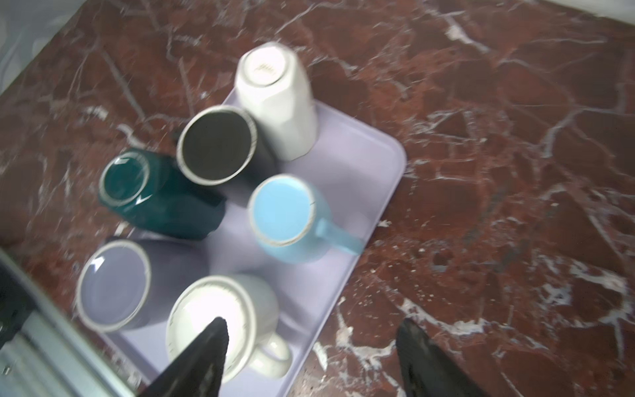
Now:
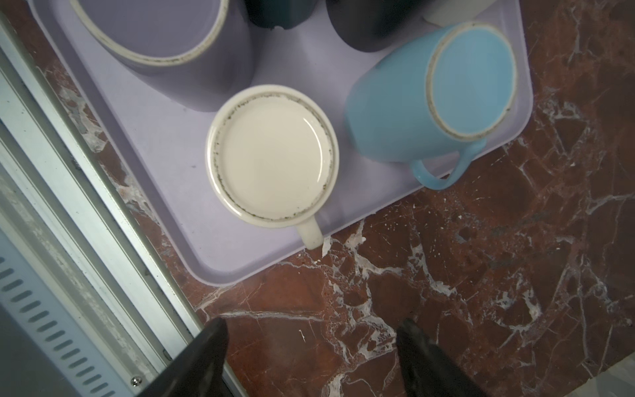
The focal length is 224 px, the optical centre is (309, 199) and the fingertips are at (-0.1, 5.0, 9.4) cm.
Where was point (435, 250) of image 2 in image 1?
[425, 294]
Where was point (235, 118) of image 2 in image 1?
[176, 320]
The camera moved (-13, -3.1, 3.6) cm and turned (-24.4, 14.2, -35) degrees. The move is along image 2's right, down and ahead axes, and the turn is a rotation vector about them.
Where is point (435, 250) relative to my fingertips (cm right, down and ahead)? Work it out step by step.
In image 1: (425, 294)
Lens distortion: small
Corrected for the turn = (425, 294) rotated by (24.4, -14.2, 35) degrees = (320, 221)
Parallax in x = 320 - 435 = -115 px
Pixels from centre = 320 - 309 = 11 px
Depth = (focal length × move right - pixels from centre × move ahead) / parallax = (224 × (-13) - 11 × 3.6) / (-115) = (-2912 - 39.6) / (-115) = -2951.6 / (-115) = 25.7 cm
Right of the camera ≈ 14.5 cm
Down from the camera ≈ 5.5 cm
Offset = (right, down, depth) - fingertips = (14.5, 5.5, 25.7) - (-0.1, 5.0, 9.4) = (14.6, 0.5, 16.3) cm
Between the fingers? no
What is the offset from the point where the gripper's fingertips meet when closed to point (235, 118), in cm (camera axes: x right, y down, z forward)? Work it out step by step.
In image 1: (176, 320)
Lens distortion: small
Corrected for the turn = (176, 320) rotated by (24.4, -14.2, 35) degrees = (72, 105)
Parallax in x = 72 - 235 = -163 px
Pixels from centre = 72 - 309 = -237 px
Depth = (focal length × move right - pixels from centre × move ahead) / parallax = (224 × (-13) - (-237) × 3.6) / (-163) = (-2912 - (-853.2)) / (-163) = -2058.8 / (-163) = 12.6 cm
Right of the camera ≈ -4.1 cm
Down from the camera ≈ -4.3 cm
Offset = (right, down, depth) - fingertips = (-4.1, -4.3, 12.6) - (-0.1, 5.0, 9.4) = (-4.0, -9.3, 3.2) cm
Between the fingers? no
